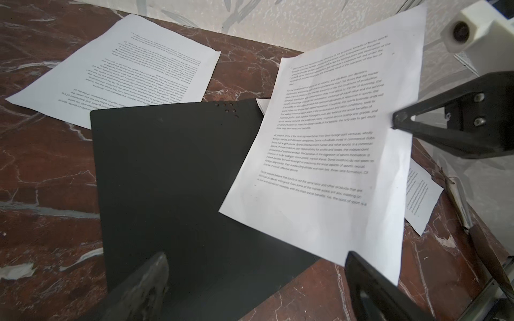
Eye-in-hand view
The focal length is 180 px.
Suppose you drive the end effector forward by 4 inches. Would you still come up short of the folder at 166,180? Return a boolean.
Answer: true
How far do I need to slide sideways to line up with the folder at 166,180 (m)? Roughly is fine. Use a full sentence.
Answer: Seen from the wrist camera, the folder at 166,180 is offset from the fingertips by 0.12 meters to the left.
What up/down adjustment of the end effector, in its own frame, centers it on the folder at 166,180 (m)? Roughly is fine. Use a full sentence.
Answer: The gripper's vertical error to the folder at 166,180, expressed in its own frame, is 0.05 meters down.
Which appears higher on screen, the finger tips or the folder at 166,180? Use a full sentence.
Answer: In the frame, the folder at 166,180 appears higher than the finger tips.
